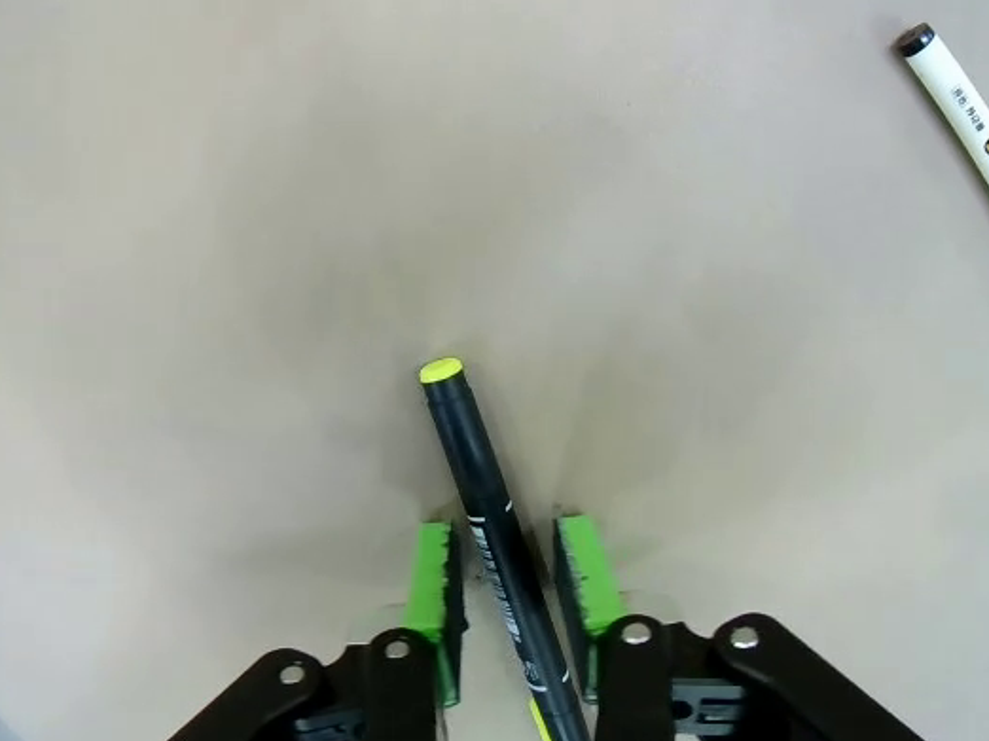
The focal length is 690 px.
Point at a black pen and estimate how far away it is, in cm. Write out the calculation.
Location: (485, 501)
Opposite edges: (489, 578), (534, 562)
Apparent size = √((534 - 489)² + (578 - 562)²) = 48 px
Actual size ≈ 1.1 cm
Depth = focal length · actual size / apparent size = 690 · 1.1 / 48 = 15.8 cm
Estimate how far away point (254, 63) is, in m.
0.132
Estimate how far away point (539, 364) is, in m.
0.146
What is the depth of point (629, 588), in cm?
16.0
